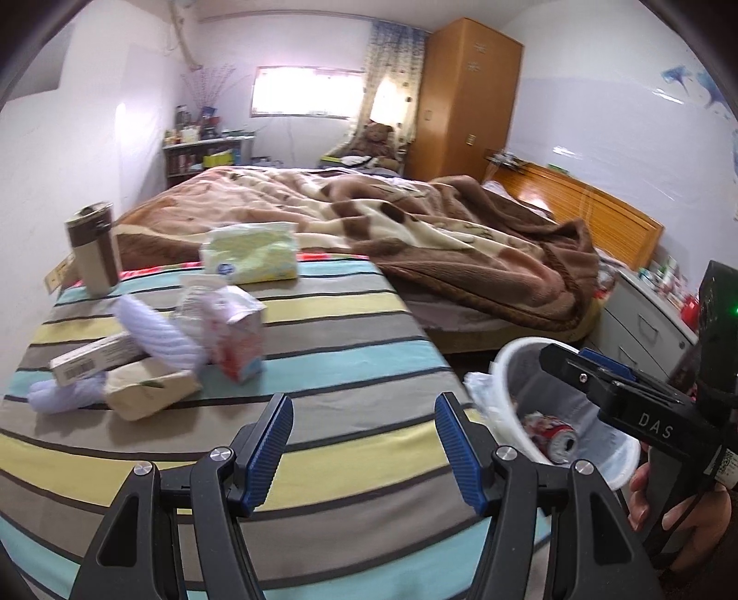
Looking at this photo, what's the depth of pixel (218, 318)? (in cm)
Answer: Close to 19.8 cm.
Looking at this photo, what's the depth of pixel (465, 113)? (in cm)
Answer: Close to 151.7 cm.
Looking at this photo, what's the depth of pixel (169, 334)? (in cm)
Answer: Close to 20.7 cm.
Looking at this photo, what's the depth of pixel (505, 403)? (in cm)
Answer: Close to 25.0 cm.
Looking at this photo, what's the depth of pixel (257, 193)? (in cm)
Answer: Close to 92.4 cm.
